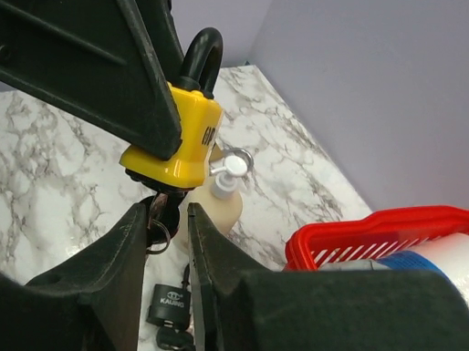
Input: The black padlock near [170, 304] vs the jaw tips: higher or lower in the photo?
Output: lower
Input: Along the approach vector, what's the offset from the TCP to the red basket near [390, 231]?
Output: 9.7 cm
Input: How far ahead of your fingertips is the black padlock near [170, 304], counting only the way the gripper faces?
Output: 8.2 cm
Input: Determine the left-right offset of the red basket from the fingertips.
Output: right 21.9 cm
